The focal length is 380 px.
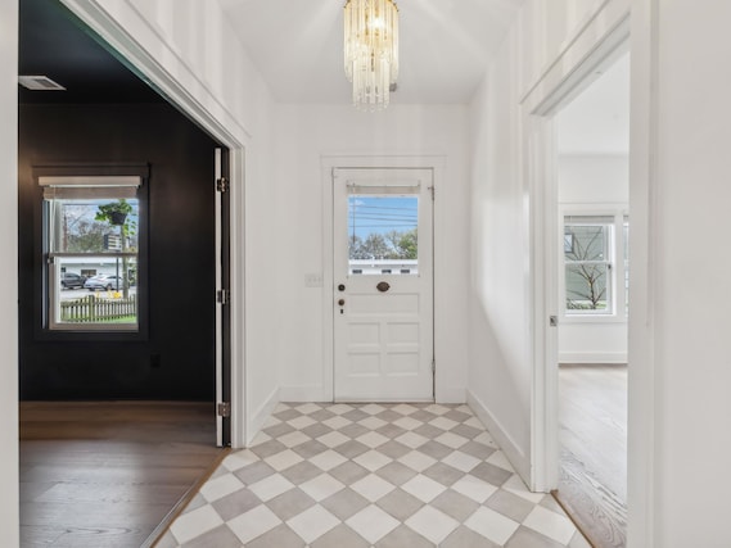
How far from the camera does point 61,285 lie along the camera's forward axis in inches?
138

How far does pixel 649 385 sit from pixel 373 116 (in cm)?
291

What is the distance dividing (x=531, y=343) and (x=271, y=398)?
2.09m

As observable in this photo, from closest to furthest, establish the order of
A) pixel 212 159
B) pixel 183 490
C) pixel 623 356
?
pixel 183 490
pixel 212 159
pixel 623 356

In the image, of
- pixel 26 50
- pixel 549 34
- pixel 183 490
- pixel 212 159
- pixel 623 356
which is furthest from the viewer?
pixel 623 356

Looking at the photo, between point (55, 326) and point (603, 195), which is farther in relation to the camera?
point (603, 195)

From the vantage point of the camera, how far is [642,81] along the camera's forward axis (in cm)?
113

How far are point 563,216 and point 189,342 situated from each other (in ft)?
15.0

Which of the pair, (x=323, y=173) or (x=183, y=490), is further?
(x=323, y=173)

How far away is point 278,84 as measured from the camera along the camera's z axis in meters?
3.01

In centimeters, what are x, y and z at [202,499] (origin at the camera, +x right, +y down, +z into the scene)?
(-84, 116, 198)

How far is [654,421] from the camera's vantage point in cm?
110

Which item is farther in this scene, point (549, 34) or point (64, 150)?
point (64, 150)

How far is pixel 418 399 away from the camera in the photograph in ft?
11.0

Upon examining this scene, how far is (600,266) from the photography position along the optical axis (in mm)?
4901

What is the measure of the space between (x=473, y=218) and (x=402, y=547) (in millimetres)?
2384

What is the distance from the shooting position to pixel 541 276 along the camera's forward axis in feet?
6.61

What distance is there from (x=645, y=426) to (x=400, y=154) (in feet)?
8.92

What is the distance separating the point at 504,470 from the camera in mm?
2228

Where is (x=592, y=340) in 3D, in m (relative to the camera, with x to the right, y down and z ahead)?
(2.89, 0.85, 4.74)

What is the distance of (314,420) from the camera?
2.98 m

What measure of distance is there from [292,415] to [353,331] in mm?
847

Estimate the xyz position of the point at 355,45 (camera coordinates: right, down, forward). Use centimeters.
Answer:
(-5, -109, 182)
